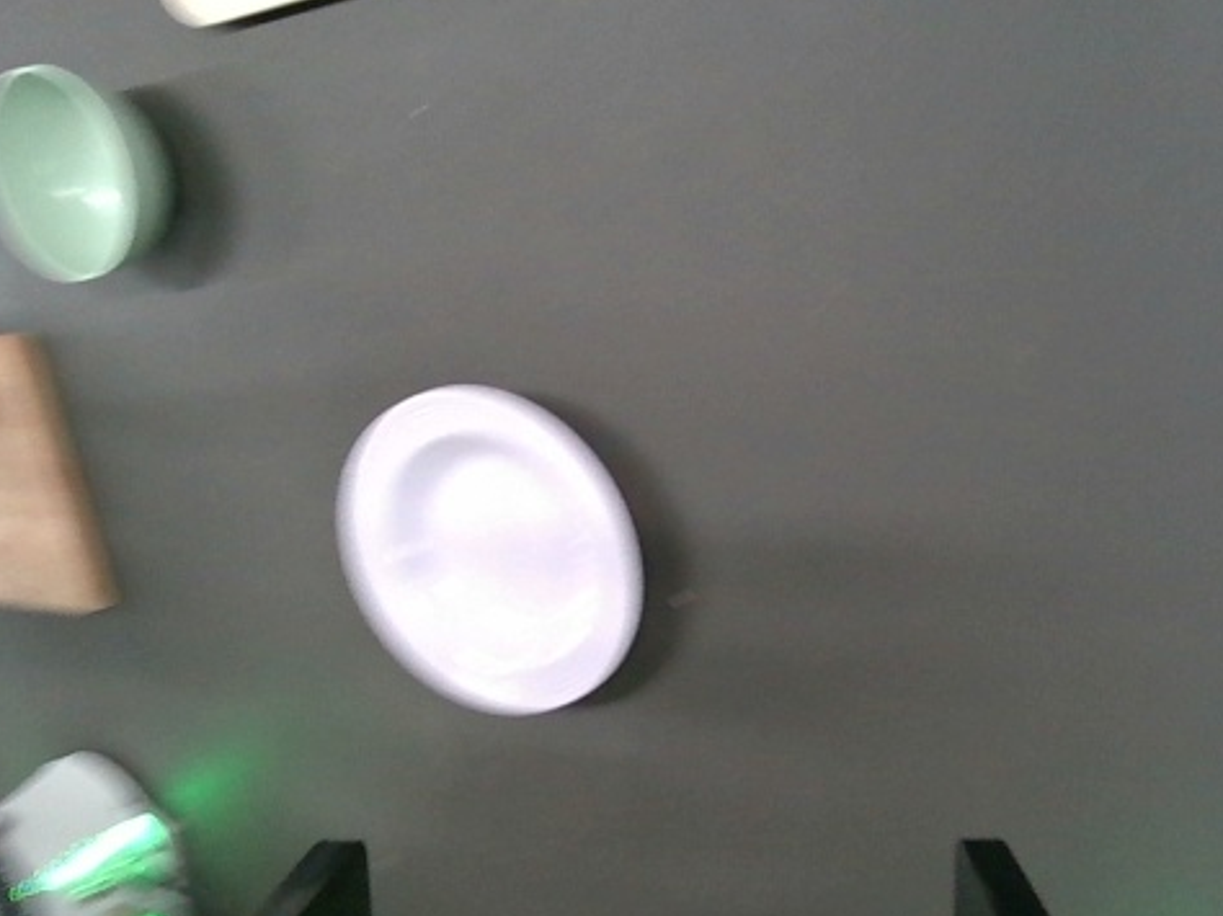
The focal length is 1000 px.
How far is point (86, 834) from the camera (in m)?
0.905
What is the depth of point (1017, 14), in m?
0.457
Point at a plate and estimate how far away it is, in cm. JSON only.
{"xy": [491, 563], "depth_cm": 67.9}
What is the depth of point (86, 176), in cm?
69.7
